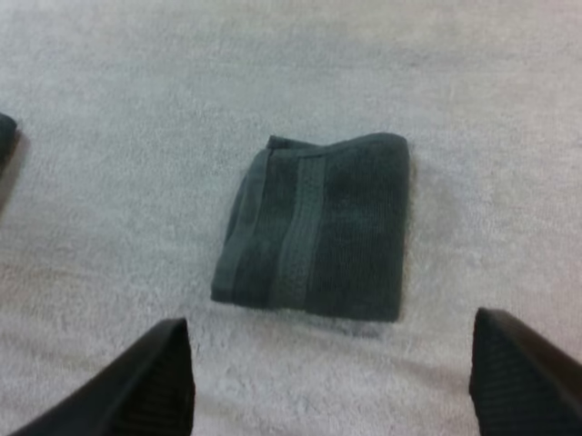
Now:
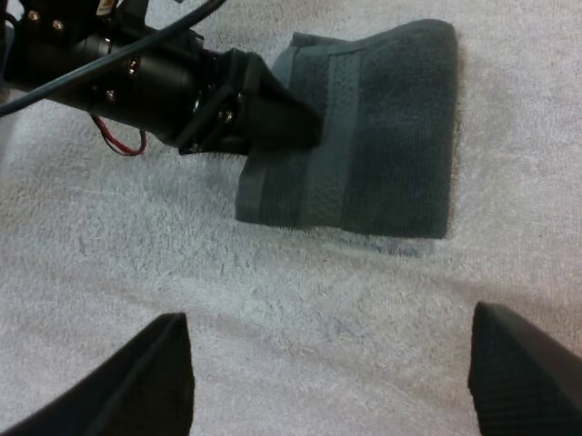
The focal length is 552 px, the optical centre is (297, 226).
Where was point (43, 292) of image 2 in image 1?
[22, 368]
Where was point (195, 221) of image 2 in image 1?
[174, 302]
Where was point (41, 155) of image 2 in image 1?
[29, 236]
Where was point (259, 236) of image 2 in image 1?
[234, 317]
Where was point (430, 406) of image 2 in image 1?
out of view
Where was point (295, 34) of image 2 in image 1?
[271, 137]
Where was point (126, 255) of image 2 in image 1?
[107, 334]
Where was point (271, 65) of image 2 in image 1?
[249, 164]
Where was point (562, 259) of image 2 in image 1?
hidden
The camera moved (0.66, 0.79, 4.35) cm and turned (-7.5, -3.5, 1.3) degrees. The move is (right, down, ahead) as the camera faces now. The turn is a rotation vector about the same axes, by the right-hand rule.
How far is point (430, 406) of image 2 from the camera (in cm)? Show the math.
Same point in image 1: out of view, so can't triangulate
Depth: about 34.8 cm
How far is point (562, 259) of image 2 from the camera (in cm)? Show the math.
Same point in image 1: hidden, so can't triangulate
Depth: about 34.7 cm
